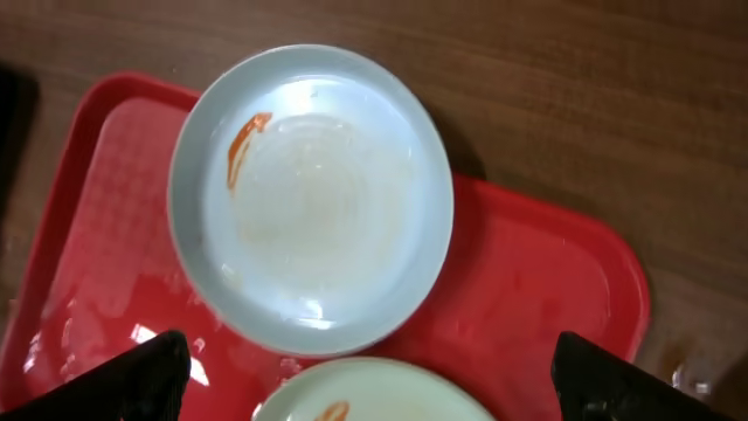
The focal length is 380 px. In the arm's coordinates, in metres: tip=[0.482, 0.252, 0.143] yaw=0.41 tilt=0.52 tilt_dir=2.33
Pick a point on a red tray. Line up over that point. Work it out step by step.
Red tray: at (541, 276)
Where the gripper would land: (412, 284)
Offset right in the picture ≈ 0.073 m
Offset up in the picture ≈ 0.003 m
Picture right, in the arm's axes = (cos(yaw), sin(yaw)) = (cos(0.41), sin(0.41)) = (0.917, 0.399)
Picture up, in the arm's axes = (-sin(yaw), cos(yaw)) = (-0.399, 0.917)
Move = offset right * picture right + offset up * picture up = 0.073 * (0.917, 0.399) + 0.003 * (-0.399, 0.917) = (0.066, 0.032) m
Goal = tip + move = (0.482, 0.252) + (0.066, 0.032) = (0.548, 0.284) m
Length of the move = sqrt(0.066^2 + 0.032^2) = 0.073 m
Lined up already (within 0.02 m)? 0.073 >= 0.02, so no
